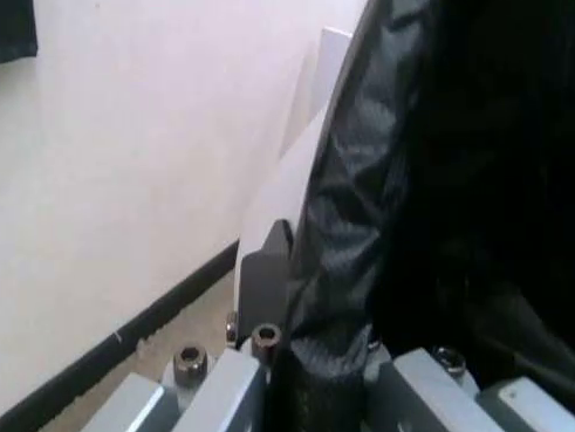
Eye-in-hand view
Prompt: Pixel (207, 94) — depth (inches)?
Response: about 26.4 inches

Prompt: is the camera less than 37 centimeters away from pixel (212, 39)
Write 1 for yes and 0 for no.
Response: 0

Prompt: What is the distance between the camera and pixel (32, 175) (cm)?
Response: about 43.1 centimeters

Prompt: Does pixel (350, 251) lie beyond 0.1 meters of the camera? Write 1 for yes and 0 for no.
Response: 0

